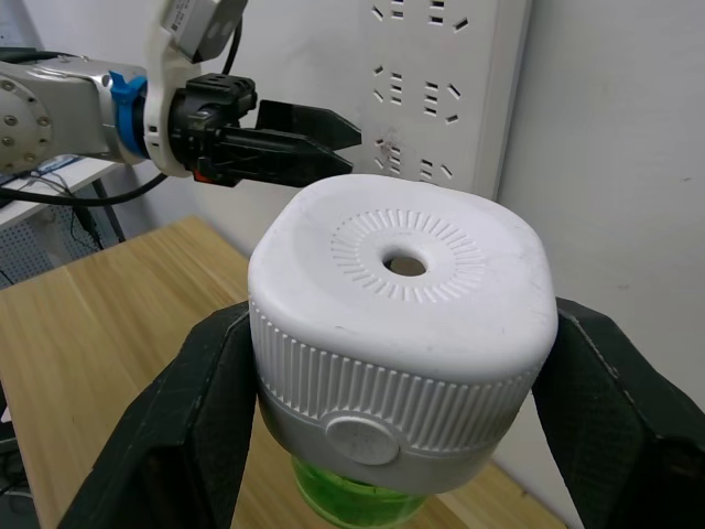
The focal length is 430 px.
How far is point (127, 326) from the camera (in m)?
0.52
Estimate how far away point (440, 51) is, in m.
0.19
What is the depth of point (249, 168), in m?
0.23
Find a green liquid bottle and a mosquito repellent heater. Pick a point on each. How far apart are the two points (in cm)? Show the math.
Green liquid bottle: at (353, 496), depth ≈ 9.2 cm
Mosquito repellent heater: at (401, 298), depth ≈ 7.3 cm
Offset across the image ≈ 4.5 cm
Depth offset = 9.2 - 7.3 = 1.9 cm
Straight-line distance = √(offset across the image² + depth offset²) = √(4.5² + 1.9²) = 4.9 cm
